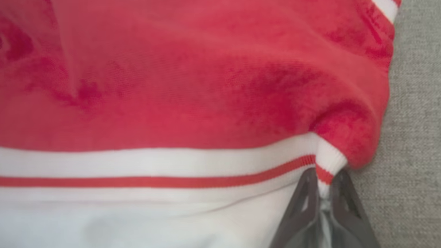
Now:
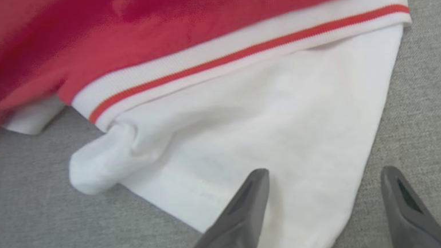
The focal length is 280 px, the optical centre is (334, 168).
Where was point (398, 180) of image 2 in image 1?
moved
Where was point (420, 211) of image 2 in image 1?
on the gripper
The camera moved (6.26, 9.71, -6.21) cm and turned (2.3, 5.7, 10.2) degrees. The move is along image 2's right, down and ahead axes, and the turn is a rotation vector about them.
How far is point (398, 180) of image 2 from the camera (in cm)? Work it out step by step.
Match in image 1: it moved, so can't triangulate
Depth by eye ~ 9.9 cm
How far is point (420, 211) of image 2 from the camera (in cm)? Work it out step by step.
Match in image 1: it moves with the camera, so can't triangulate
Depth by eye ~ 8.7 cm
